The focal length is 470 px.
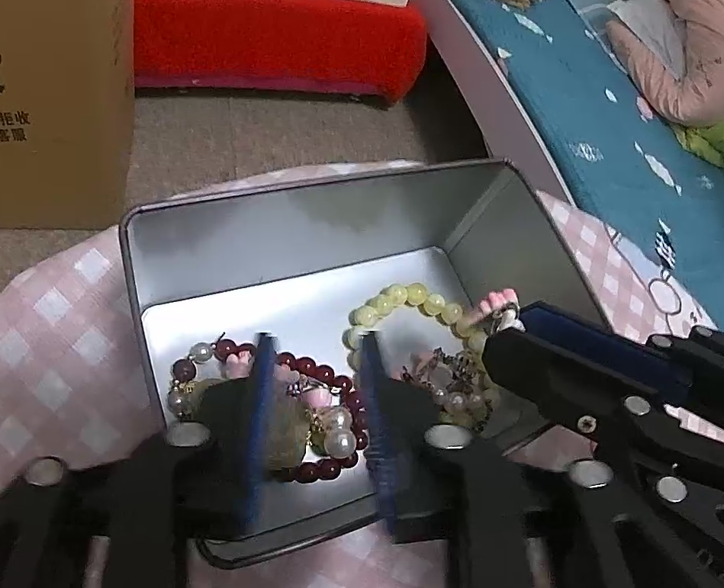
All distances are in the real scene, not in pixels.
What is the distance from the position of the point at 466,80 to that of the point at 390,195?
3.442ft

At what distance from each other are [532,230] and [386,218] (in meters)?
0.057

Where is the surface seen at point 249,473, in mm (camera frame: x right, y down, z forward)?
(-19, 33, 79)

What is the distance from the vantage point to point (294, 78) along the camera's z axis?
114.3 cm

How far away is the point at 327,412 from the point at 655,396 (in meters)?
0.109

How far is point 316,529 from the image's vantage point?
0.326ft

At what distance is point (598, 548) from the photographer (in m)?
0.057

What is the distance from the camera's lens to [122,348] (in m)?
0.162

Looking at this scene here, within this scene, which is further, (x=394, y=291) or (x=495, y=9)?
(x=495, y=9)

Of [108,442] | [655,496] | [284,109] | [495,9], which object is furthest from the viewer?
[284,109]

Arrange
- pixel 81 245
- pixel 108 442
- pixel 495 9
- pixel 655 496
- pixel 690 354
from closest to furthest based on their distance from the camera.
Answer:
pixel 655 496
pixel 690 354
pixel 108 442
pixel 81 245
pixel 495 9

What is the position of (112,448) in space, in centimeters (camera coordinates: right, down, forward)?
(-8.7, 5.8, 14.5)

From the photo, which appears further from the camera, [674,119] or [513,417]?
[674,119]

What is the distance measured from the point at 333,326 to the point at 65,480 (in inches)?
5.43

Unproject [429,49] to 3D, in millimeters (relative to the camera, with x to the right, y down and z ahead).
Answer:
(218, -734, 1287)

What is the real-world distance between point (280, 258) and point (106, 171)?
0.786 meters

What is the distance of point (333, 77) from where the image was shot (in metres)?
1.172

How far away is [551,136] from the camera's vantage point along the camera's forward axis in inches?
33.72

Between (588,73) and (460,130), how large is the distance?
18.96 inches

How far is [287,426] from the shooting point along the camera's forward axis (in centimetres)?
15.5

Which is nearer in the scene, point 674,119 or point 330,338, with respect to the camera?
point 330,338

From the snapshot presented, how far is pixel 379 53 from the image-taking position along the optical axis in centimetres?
112.9

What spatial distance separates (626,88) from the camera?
1.127 metres
